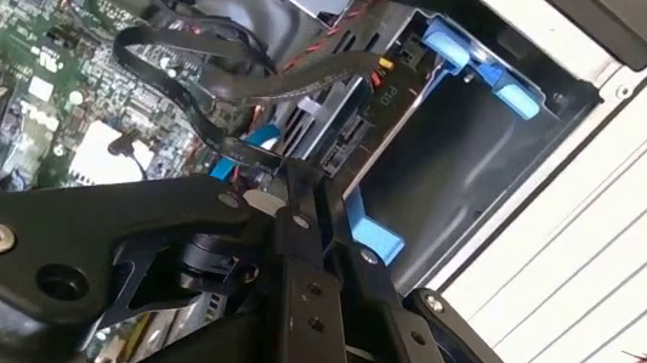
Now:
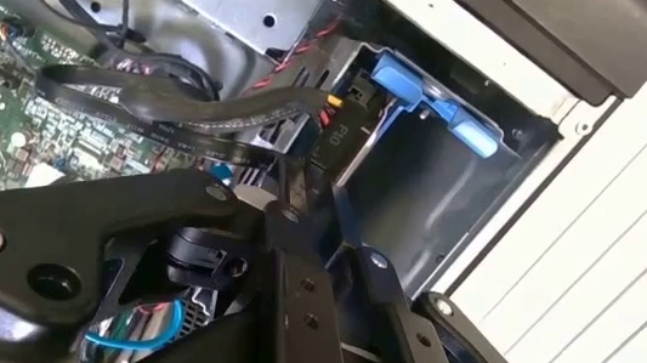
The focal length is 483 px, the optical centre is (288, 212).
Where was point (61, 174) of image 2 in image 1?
[114, 131]
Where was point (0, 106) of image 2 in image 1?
[59, 65]
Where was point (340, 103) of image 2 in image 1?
[391, 66]
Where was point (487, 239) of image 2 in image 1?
[524, 196]
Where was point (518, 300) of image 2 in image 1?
[546, 263]
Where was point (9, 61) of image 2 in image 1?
[67, 22]
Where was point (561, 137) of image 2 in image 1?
[601, 101]
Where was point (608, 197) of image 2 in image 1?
[644, 164]
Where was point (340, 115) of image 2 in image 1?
[390, 77]
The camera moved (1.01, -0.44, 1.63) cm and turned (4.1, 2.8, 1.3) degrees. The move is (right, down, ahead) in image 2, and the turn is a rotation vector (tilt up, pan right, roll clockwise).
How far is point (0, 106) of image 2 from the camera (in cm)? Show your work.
In image 1: (59, 65)
Lens distortion: small
With the camera's turn undone = (59, 65) rotated by (-4.1, -2.8, -1.3) degrees = (31, 104)
Disparity in x = 31 − 0 = 31 px
Pixels from centre = 31 − 288 = -257 px
Depth = (focal length × move right − pixels from centre × move ahead) ÷ disparity = (483 × 1.01 − (-257) × 1.63) ÷ 31 = (487.83 − (-418.91)) ÷ 31 = 906.74 ÷ 31 = 29.2 cm
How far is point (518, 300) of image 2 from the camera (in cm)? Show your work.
In image 1: (546, 263)
Lens distortion: small
With the camera's turn undone = (546, 263) rotated by (-4.1, -2.8, -1.3) degrees = (520, 291)
Disparity in y = 291 − 300 = -9 px, too small to triangulate
Estimated depth ≈ 36.4 cm
